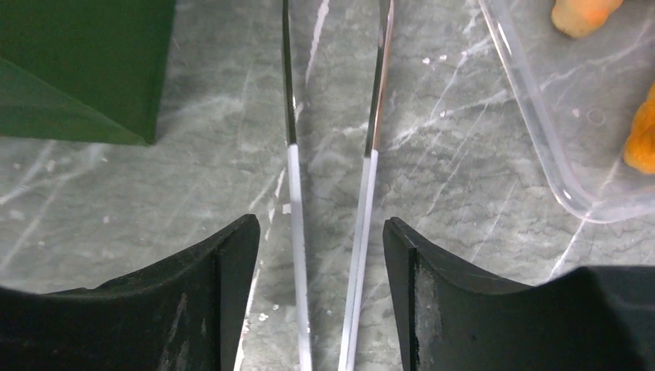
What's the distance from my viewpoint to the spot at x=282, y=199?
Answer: ~191 millimeters
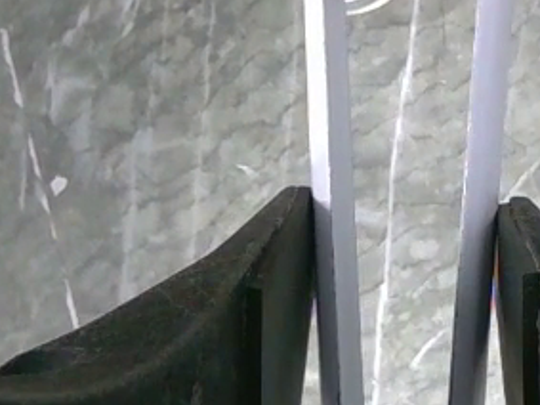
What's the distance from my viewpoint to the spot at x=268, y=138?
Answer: ~284 millimeters
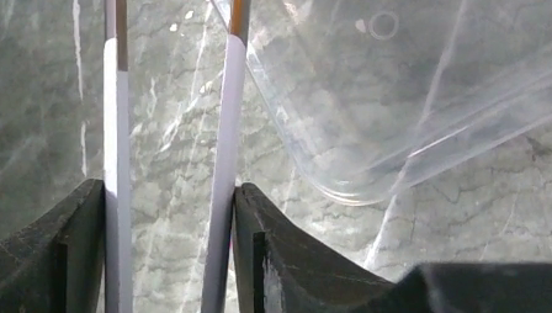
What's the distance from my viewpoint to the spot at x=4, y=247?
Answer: ~91 millimeters
